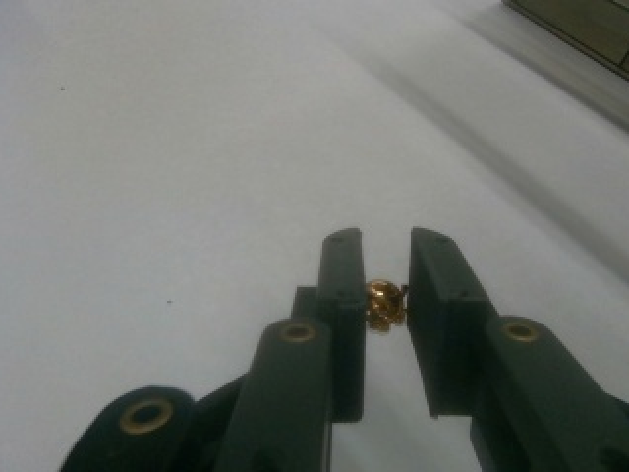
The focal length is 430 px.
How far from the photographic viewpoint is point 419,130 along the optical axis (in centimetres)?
19.7

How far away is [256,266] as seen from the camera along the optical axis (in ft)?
0.536

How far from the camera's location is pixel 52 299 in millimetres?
160

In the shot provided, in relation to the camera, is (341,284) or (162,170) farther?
(162,170)

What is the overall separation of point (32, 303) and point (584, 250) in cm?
20.7

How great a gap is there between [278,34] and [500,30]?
126mm

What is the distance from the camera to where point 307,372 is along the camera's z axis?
0.199ft

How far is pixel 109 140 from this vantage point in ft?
0.663

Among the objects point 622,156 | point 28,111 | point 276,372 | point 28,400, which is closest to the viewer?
point 276,372

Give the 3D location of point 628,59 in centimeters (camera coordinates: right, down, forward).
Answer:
(15.8, -8.9, 20.2)

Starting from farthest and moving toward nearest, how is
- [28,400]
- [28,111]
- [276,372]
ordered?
[28,111]
[28,400]
[276,372]

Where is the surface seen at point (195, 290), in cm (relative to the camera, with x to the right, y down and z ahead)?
(-4.3, 2.0, 15.9)

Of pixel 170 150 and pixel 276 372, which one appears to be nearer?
pixel 276 372

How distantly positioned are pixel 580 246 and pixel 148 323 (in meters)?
0.165

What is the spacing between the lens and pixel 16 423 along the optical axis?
0.138 m

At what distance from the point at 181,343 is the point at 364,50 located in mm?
175

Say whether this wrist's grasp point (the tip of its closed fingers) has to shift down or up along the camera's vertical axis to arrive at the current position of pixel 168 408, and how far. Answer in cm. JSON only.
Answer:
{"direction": "down", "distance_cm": 1.7}

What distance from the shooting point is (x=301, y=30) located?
24.2cm

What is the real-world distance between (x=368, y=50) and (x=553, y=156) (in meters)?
0.111

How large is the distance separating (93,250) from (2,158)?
0.234ft

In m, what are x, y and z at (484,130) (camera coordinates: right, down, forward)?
(0.080, -0.049, 0.195)

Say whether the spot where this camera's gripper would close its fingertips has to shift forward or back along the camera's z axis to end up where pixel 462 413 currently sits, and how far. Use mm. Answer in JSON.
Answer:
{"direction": "back", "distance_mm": 36}

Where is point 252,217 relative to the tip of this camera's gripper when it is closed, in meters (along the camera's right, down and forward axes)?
(-0.042, -0.014, 0.064)

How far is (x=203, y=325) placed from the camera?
0.152 metres

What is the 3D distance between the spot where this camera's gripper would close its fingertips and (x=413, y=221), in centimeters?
6.5

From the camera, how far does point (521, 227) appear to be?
0.167 metres
